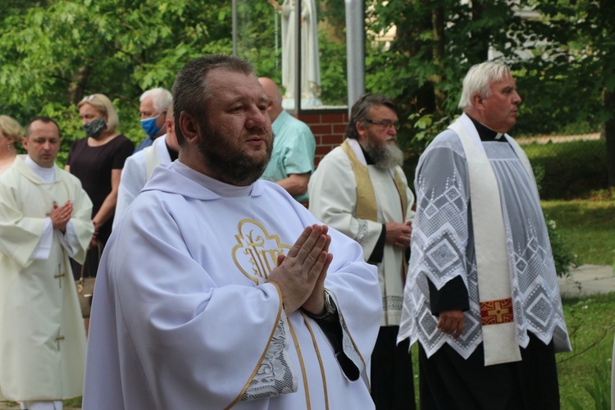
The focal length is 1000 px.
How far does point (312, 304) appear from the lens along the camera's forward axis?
2.97 metres

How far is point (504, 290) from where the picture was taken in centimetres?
504

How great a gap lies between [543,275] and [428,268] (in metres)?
0.59

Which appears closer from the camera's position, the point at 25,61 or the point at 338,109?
the point at 338,109

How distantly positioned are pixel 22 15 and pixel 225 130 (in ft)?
49.5

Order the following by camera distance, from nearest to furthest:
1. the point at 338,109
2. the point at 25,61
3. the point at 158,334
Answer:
the point at 158,334, the point at 338,109, the point at 25,61

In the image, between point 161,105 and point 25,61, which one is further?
point 25,61

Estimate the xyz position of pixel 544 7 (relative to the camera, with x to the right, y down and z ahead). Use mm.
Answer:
(3168, -2632, 13336)

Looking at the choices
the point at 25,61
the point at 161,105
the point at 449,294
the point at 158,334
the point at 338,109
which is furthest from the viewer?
the point at 25,61

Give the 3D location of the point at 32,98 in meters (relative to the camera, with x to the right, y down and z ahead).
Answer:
(-4.37, -1.69, 15.87)

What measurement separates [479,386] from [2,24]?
44.8ft

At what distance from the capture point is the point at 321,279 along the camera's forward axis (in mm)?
2918

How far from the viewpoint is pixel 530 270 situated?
5.03 meters

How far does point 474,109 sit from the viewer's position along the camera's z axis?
5254 millimetres

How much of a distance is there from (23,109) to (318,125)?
9.26 metres

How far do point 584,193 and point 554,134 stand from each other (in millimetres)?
1985

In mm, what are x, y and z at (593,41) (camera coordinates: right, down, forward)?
(3950, -2261, 13812)

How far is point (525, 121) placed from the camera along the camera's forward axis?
15406mm

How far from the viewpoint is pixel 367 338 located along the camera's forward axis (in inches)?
125

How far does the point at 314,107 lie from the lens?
28.1 ft

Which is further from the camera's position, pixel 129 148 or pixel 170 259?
pixel 129 148

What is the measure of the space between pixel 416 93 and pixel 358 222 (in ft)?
28.6

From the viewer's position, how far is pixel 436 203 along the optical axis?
504 cm
